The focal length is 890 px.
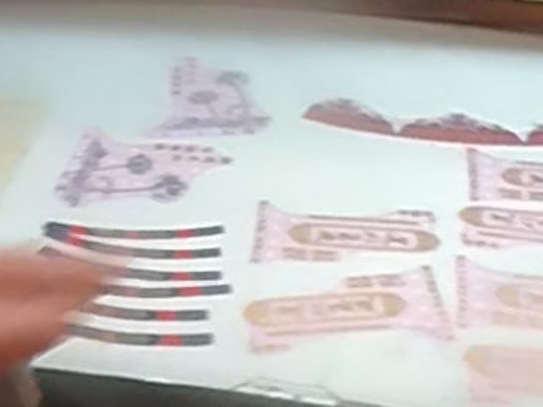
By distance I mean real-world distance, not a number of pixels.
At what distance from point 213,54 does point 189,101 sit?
0.228 feet

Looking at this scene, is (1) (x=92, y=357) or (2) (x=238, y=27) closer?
(1) (x=92, y=357)

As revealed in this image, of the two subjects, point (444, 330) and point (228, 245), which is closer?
point (444, 330)

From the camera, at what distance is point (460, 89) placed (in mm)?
674

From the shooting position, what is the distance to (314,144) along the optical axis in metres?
0.621

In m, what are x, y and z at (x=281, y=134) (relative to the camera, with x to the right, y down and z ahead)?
(0.007, -0.049, 0.633)

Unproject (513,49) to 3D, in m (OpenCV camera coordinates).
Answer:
(0.189, -0.120, 0.700)

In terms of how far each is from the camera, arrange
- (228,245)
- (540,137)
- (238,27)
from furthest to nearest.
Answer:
(238,27) → (540,137) → (228,245)

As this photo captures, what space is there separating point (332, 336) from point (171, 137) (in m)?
0.209

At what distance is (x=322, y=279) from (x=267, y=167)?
11.3cm

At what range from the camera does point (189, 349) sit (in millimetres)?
478

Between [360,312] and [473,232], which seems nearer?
[360,312]

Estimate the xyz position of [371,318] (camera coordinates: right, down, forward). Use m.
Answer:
(0.054, 0.062, 0.495)

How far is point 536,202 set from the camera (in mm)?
568

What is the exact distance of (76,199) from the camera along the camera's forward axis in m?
0.581

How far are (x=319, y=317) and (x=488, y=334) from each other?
0.090 meters

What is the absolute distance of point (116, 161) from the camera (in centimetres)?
60.6

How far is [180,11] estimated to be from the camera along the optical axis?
2.495 ft

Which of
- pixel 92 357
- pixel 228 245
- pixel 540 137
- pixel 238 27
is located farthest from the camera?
pixel 238 27

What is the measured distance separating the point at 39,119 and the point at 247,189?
0.183 meters

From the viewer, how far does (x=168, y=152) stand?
2.017ft

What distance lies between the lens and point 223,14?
2.484 feet

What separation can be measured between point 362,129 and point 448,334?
0.195m
